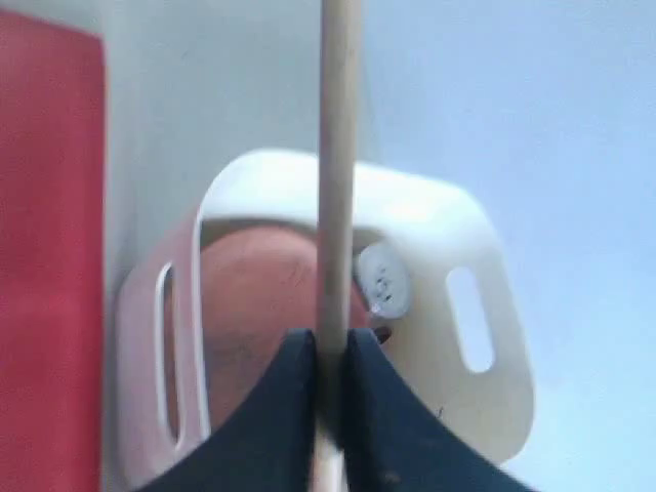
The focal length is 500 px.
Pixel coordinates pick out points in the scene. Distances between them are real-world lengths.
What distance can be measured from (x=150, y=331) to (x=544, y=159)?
1.067 ft

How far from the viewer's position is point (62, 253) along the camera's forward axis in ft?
0.977

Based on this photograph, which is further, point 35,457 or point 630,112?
point 630,112

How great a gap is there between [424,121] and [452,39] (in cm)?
7.8

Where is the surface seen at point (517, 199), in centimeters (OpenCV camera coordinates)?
(15.9, -2.3, 42.2)

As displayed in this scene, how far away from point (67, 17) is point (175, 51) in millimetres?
77

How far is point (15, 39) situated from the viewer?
314mm

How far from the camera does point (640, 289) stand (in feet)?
1.234

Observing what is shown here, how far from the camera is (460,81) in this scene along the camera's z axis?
46.9cm

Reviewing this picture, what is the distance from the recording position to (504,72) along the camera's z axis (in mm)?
437

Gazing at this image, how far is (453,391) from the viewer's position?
357 mm

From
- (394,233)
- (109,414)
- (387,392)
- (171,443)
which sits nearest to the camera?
(387,392)

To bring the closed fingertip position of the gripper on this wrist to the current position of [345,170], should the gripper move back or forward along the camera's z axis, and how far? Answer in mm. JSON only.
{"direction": "back", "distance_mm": 21}

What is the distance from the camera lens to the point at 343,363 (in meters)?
0.102

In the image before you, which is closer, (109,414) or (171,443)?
(171,443)

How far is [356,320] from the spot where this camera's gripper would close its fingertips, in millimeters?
214

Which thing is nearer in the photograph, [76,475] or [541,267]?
[76,475]

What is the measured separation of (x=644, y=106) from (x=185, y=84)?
350 mm

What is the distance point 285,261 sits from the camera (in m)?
0.323

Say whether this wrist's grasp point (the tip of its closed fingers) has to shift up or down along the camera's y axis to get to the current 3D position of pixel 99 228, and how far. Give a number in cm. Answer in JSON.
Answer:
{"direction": "up", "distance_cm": 3.3}

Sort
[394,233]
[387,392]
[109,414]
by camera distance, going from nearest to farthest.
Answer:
[387,392], [109,414], [394,233]

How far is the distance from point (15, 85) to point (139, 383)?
0.193 meters

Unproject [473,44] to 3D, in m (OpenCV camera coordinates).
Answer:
(0.134, -0.166, 0.462)

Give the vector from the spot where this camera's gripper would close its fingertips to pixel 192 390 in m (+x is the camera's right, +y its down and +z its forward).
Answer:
(-0.059, 0.036, 0.098)

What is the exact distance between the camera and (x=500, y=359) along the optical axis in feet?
1.146

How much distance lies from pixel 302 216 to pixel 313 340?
9.66 inches

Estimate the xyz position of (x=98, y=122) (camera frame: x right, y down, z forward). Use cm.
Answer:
(-14.8, -6.8, 33.3)
